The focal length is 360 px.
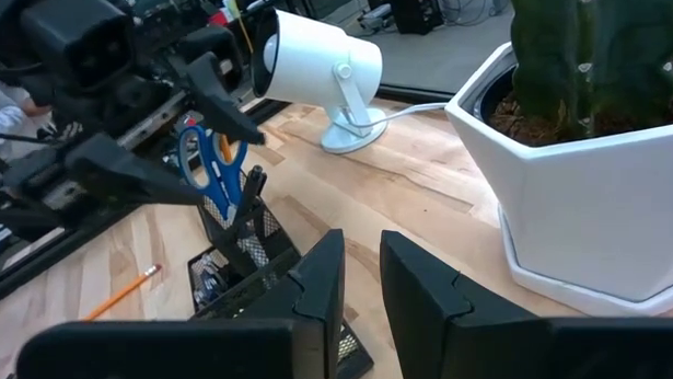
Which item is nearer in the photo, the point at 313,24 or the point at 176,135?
the point at 176,135

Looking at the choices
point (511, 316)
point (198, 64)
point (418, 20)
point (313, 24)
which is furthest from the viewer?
point (418, 20)

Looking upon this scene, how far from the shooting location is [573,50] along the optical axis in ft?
0.497

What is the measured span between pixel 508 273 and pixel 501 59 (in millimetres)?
153

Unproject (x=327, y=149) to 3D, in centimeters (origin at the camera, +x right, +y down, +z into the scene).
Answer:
(-1.3, -5.8, 51.8)

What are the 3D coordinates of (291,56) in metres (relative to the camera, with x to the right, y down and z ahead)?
(-0.051, -0.151, 0.402)

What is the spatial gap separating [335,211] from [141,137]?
0.218 meters

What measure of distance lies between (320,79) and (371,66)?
0.076 meters

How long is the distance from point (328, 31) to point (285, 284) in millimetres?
417

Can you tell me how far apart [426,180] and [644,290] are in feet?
0.714

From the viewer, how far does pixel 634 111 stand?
0.169 metres

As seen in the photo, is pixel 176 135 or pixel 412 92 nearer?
pixel 176 135

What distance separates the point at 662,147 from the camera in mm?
132

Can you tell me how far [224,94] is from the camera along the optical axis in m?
0.263

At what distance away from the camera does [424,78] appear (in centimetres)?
259.6

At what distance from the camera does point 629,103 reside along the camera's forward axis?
0.168 meters

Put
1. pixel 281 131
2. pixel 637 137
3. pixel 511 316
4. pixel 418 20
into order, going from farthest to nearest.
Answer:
pixel 418 20, pixel 281 131, pixel 637 137, pixel 511 316

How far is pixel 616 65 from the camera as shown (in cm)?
16.0

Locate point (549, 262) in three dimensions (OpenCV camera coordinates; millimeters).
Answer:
(128, 43, 213)

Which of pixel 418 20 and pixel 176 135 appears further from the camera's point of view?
pixel 418 20

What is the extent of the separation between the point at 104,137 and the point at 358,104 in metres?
0.311

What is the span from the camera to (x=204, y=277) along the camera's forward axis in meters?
0.336

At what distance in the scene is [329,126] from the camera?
0.562 meters
